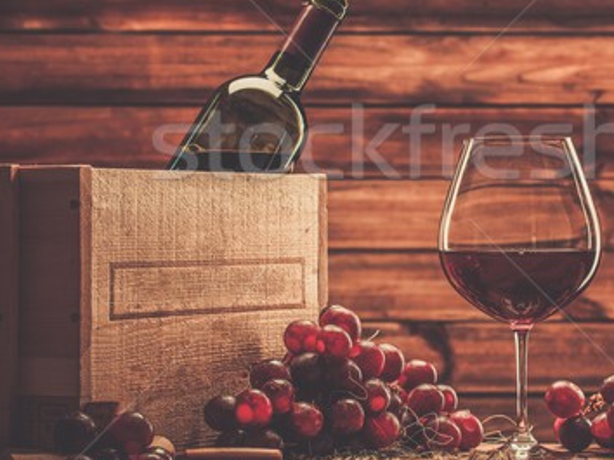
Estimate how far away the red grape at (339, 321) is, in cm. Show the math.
Endpoints: (319, 313), (361, 334)
Actual span: about 4.5 cm
Apparent span = sqrt((361 - 319)^2 + (334 - 313)^2) = 47 px
Focal length: about 1160 px
Depth = focal length * actual span / apparent span = 1160 * 4.5 / 47 = 111.1 cm
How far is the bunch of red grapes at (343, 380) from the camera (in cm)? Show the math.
Endpoints: (206, 424), (476, 417)
Actual span: about 23.8 cm
Apparent span = sqrt((476 - 206)^2 + (424 - 417)^2) = 270 px
Depth = focal length * actual span / apparent span = 1160 * 23.8 / 270 = 102.3 cm
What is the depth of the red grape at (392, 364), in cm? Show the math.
Endpoints: (391, 344), (394, 381)
Actual span: about 3.6 cm
Apparent span = sqrt((394 - 391)^2 + (381 - 344)^2) = 37 px
Depth = focal length * actual span / apparent span = 1160 * 3.6 / 37 = 112.9 cm
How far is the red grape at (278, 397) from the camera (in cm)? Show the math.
Endpoints: (279, 378), (279, 415)
Actual span: about 3.1 cm
Apparent span = 415 - 378 = 37 px
Depth = focal length * actual span / apparent span = 1160 * 3.1 / 37 = 97.2 cm
